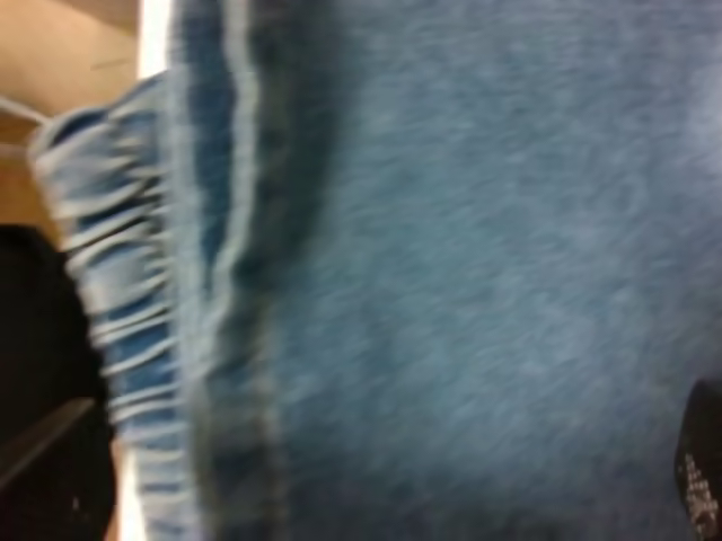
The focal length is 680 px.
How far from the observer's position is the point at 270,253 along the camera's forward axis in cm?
14.7

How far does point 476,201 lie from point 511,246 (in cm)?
1.3

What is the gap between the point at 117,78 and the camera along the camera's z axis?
0.96m

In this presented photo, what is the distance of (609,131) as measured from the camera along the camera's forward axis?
0.15 metres

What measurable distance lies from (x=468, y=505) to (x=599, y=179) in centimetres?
7.8

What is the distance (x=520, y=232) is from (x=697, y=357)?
48mm

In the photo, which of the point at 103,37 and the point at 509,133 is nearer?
the point at 509,133

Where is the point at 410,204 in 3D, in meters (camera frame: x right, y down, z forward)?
(0.011, -0.014, 0.149)

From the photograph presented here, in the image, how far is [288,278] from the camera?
0.492ft

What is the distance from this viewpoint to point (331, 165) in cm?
14.8

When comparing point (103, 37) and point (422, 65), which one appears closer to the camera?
point (422, 65)

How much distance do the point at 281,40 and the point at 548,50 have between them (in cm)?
5.6

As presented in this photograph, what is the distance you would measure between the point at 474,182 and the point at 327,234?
0.111 ft

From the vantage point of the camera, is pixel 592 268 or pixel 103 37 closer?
pixel 592 268

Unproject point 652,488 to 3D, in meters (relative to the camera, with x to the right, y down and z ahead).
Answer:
(0.066, 0.050, 0.157)

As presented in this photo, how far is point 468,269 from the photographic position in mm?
151

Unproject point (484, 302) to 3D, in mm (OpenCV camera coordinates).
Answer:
(27, 8, 152)

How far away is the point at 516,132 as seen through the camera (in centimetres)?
14.7

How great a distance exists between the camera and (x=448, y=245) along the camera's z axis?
0.493 feet

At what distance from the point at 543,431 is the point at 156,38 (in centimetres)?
15.3

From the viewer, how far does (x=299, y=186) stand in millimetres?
147
